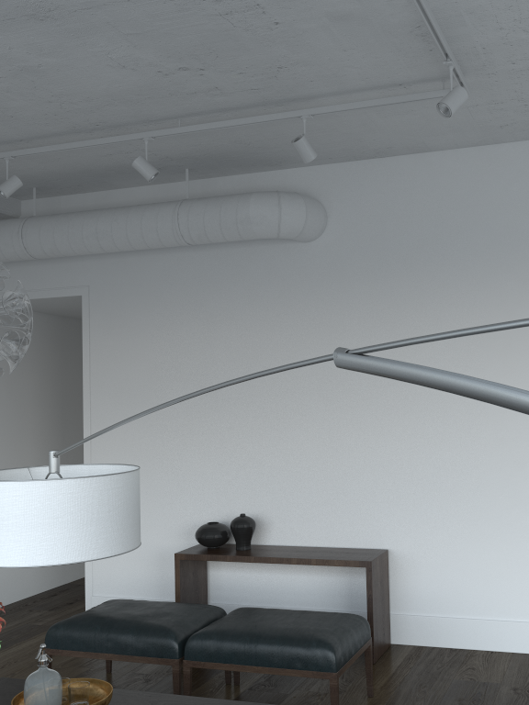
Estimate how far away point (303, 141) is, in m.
4.327
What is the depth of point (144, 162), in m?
4.635
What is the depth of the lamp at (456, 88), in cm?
372.8
